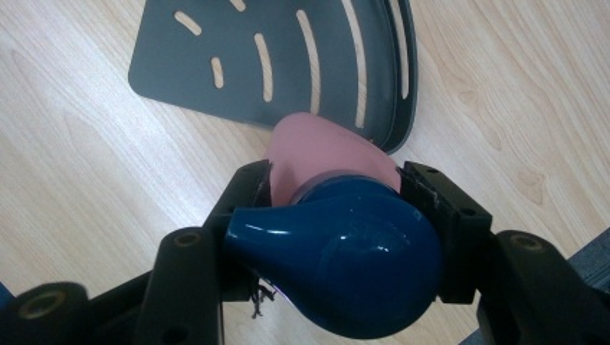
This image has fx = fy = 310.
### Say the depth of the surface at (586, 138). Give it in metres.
0.293 metres

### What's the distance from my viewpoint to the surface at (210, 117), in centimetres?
25.9 centimetres

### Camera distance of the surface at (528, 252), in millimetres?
66 millimetres

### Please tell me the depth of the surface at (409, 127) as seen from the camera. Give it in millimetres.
234 millimetres

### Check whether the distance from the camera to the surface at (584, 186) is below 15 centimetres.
nope

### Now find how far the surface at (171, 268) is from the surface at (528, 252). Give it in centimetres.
7.4 centimetres

